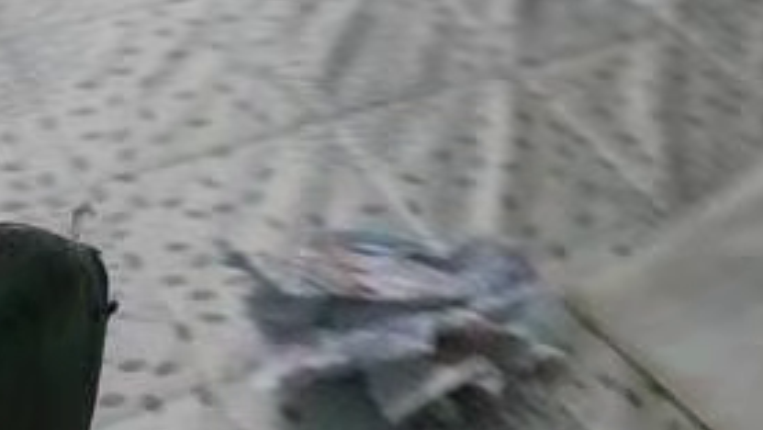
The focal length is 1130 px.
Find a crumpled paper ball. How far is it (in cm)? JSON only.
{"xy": [395, 323], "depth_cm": 34.0}
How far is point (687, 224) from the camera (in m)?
0.36
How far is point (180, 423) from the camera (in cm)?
33.7
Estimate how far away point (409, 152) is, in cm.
44.0
